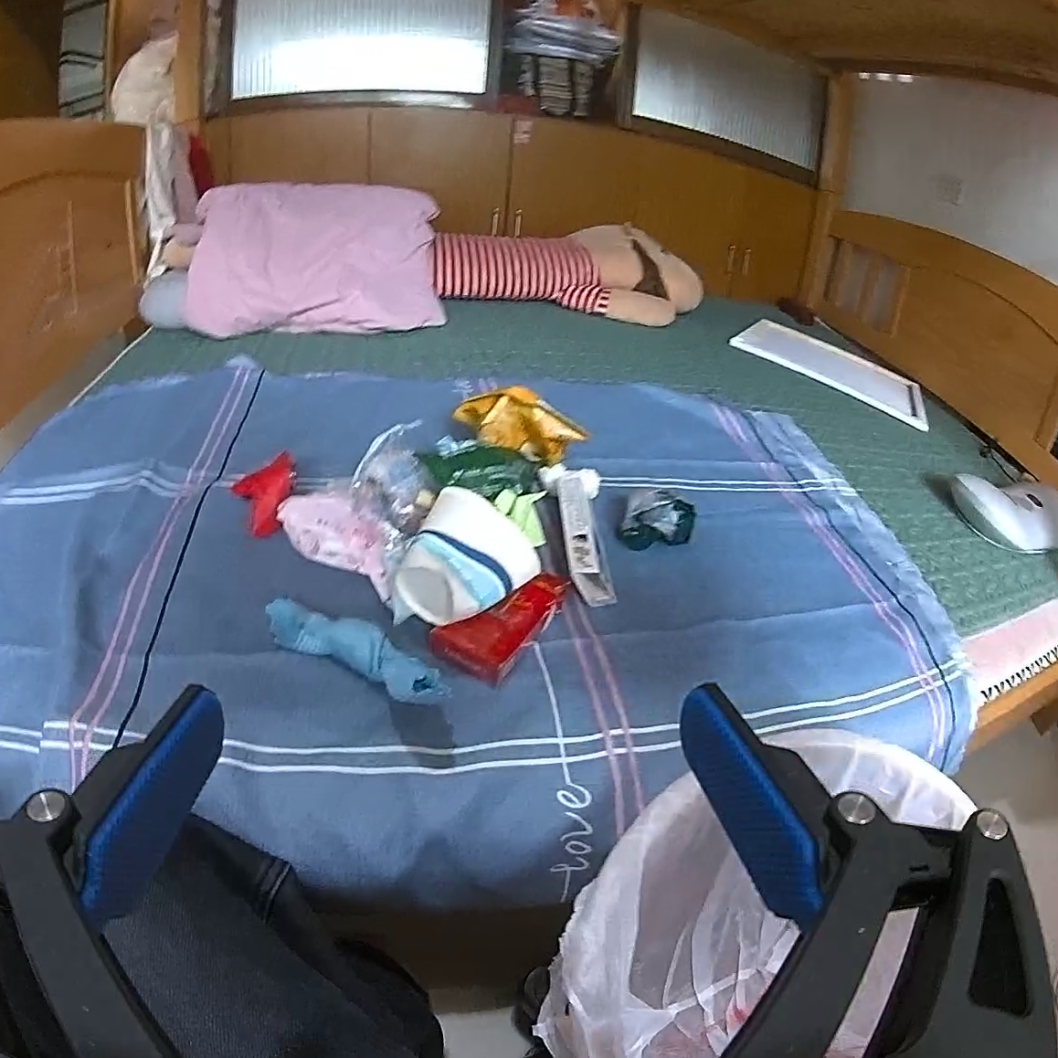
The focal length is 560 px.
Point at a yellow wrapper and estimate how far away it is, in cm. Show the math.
Pixel: (514, 417)
Endpoints: (478, 396), (563, 459)
Span in the image = sqrt((563 - 478)**2 + (459 - 396)**2) = 106 px
Real span ~ 10.1 cm
Depth = focal length * real span / span in the image = 560 * 10.1 / 106 = 53.4 cm
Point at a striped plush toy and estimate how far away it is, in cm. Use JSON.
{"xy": [565, 280], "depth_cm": 114.6}
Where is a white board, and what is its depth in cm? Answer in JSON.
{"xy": [830, 375], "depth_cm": 99.6}
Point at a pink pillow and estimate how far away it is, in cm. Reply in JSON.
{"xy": [313, 261], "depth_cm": 93.8}
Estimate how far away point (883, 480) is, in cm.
65.7
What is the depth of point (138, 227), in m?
0.933
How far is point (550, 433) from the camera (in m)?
0.496
